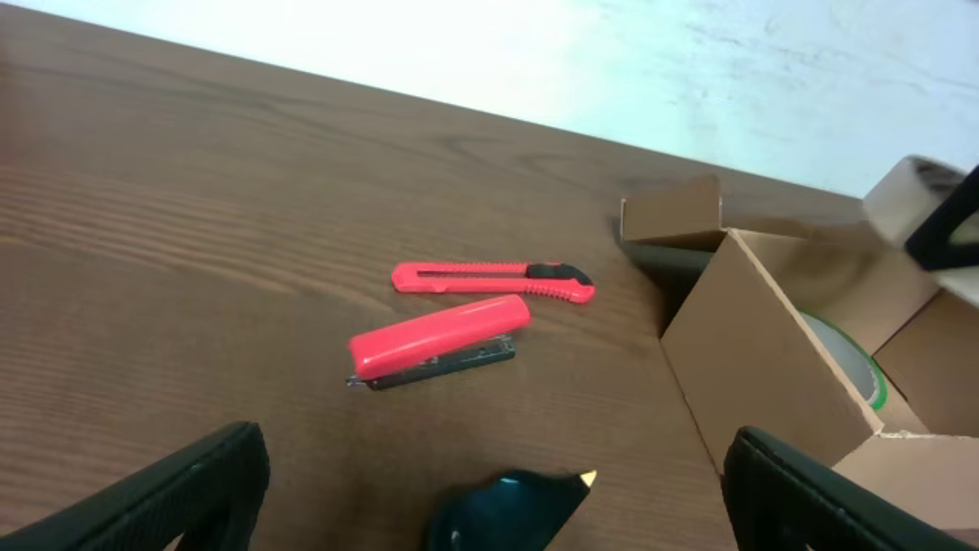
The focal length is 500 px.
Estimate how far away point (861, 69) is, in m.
0.546
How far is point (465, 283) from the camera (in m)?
0.343
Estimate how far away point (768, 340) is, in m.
0.251
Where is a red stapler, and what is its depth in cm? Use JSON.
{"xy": [450, 342], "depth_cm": 27.2}
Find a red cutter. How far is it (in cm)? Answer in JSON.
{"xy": [556, 280], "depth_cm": 36.2}
